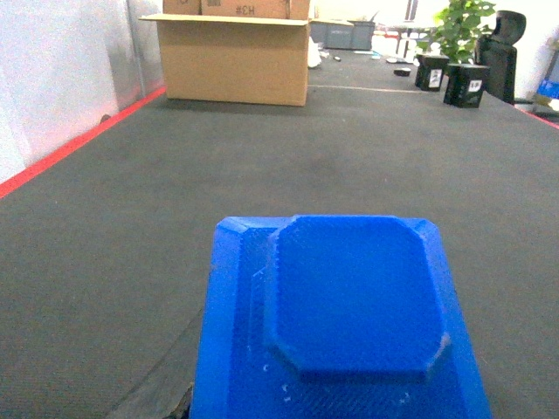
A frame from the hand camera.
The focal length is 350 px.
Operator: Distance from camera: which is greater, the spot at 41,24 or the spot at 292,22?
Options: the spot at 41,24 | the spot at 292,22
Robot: the spot at 292,22
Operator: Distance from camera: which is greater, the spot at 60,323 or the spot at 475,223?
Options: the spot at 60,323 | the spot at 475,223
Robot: the spot at 475,223
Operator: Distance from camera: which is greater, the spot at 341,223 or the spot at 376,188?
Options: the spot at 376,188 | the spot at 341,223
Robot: the spot at 376,188
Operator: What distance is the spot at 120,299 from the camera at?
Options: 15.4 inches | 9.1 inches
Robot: 15.4 inches
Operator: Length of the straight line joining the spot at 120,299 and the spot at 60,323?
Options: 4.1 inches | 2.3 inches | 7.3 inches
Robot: 2.3 inches
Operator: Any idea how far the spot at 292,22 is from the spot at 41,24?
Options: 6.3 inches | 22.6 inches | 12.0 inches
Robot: 22.6 inches
